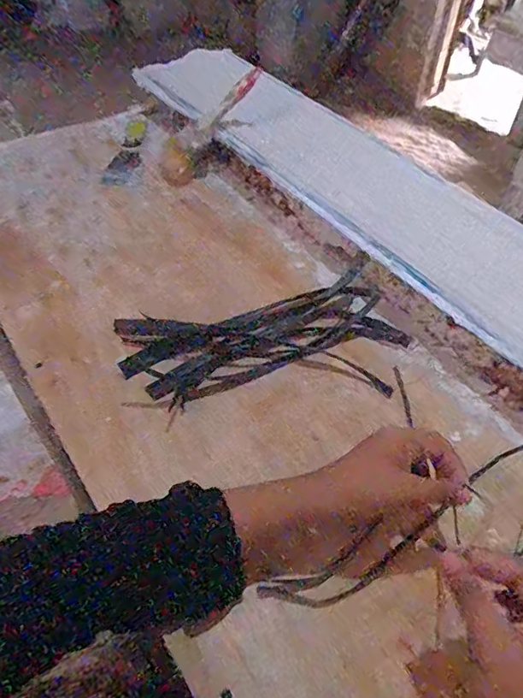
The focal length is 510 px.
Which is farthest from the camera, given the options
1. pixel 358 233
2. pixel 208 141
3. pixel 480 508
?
pixel 208 141

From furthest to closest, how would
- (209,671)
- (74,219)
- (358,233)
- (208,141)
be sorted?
(208,141) → (74,219) → (358,233) → (209,671)

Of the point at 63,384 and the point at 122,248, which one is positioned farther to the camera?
the point at 122,248

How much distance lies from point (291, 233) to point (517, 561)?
465 millimetres

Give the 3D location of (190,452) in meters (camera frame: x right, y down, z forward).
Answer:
(-0.068, 0.098, 0.481)

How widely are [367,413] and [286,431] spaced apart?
3.30 inches

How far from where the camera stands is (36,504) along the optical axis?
1.496 feet

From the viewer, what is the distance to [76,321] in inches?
22.74

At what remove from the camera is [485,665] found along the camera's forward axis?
371 mm

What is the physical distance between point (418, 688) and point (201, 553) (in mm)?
184

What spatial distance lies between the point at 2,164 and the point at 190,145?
0.305m

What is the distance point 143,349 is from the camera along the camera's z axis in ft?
1.783

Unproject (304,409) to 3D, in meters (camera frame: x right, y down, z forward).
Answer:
(0.044, 0.061, 0.514)

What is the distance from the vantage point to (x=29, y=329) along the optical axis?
56.8cm

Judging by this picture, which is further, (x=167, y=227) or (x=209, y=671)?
(x=167, y=227)

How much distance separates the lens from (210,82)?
99.9 centimetres

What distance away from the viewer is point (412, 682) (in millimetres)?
367

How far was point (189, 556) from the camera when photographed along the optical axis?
0.399 m

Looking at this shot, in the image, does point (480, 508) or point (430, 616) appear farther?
point (480, 508)

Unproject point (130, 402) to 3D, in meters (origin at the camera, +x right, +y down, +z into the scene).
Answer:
(-0.133, 0.054, 0.513)

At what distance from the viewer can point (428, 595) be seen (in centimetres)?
39.9

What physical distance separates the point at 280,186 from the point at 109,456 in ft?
1.449

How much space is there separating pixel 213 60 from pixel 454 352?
76.1 centimetres
